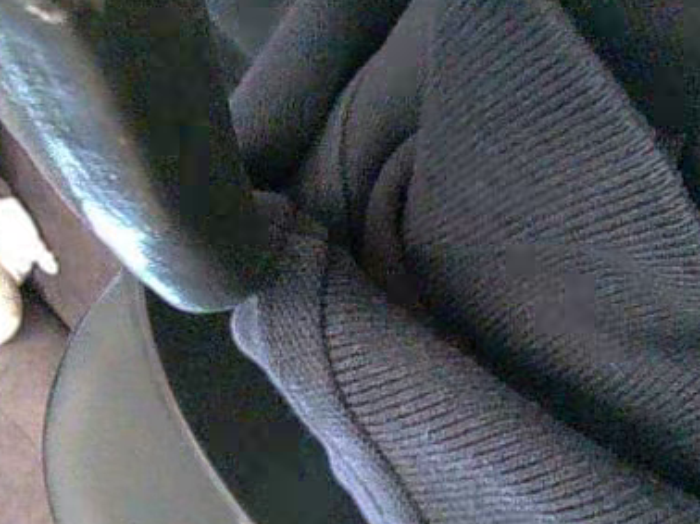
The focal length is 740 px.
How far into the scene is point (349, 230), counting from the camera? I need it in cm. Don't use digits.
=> eleven centimetres
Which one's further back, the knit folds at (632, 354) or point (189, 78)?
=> the knit folds at (632, 354)
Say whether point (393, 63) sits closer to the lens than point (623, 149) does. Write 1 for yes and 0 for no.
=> 0
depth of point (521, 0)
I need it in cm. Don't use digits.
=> nine centimetres
